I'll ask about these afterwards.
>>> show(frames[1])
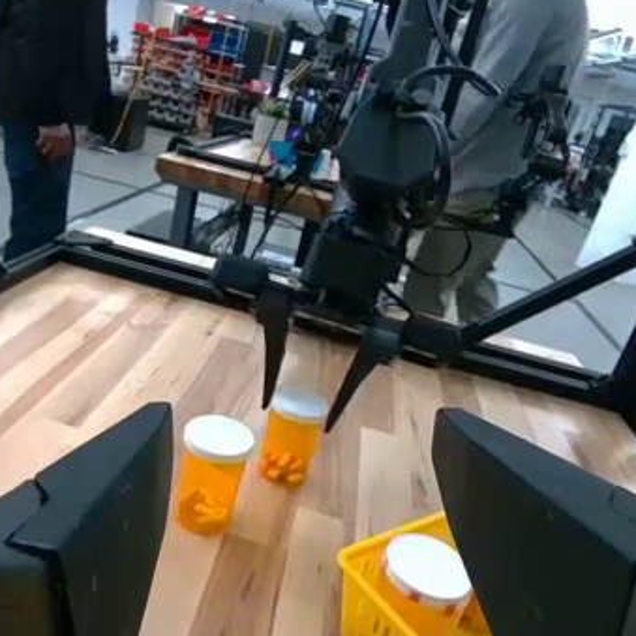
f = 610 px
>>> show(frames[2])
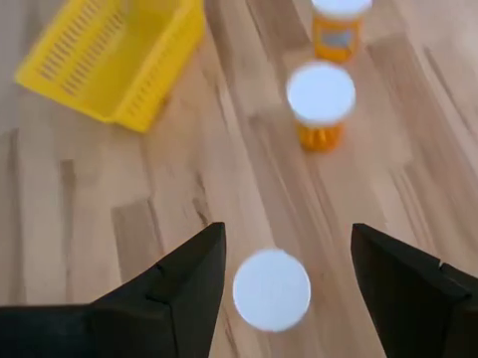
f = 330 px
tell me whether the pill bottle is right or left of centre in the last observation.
right
